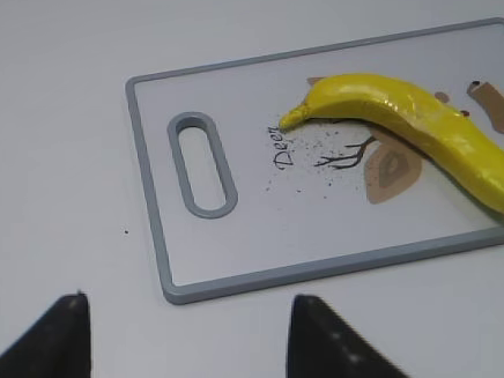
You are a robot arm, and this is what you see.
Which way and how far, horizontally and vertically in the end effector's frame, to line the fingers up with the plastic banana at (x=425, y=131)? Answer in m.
Right 0.177 m and down 0.036 m.
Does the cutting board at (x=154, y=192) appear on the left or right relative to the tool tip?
Left.
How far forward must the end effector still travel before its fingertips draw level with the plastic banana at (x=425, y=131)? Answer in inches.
12.1 in.
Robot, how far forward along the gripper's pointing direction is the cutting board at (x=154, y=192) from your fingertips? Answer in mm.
301 mm.
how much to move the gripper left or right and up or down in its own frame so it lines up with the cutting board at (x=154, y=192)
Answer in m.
Left 0.023 m and down 0.082 m.
